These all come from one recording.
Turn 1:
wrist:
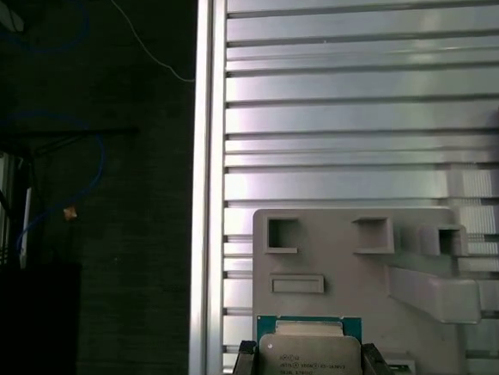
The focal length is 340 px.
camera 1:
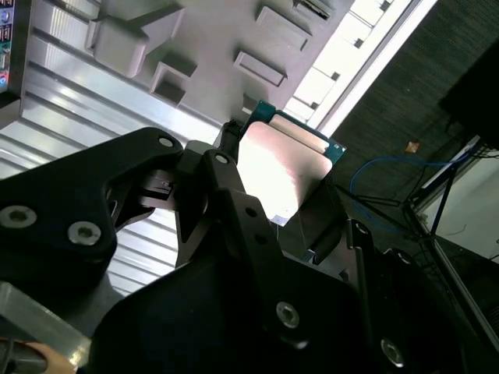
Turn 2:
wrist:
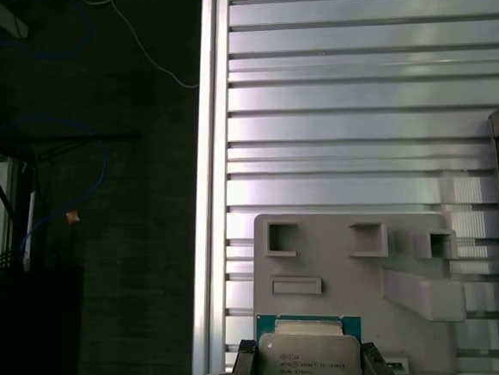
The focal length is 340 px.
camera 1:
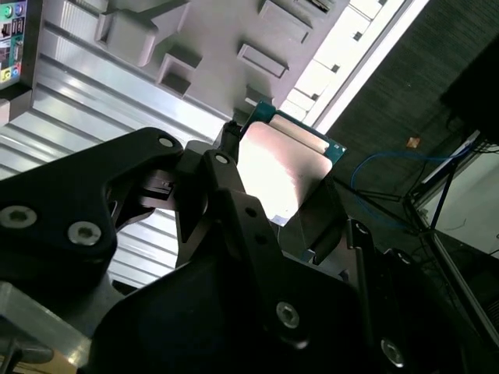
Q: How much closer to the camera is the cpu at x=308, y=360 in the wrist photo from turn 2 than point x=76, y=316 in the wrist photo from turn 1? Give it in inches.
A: 42.9
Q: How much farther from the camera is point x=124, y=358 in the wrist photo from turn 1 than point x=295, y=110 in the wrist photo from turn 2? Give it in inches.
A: 29.5
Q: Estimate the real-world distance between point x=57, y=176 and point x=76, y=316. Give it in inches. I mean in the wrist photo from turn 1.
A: 20.9
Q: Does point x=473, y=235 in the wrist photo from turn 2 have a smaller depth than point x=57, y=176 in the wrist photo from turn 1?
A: yes
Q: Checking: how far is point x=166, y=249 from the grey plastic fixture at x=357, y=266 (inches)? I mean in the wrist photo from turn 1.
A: 38.3
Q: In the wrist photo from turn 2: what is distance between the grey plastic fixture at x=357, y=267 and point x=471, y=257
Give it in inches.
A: 5.1
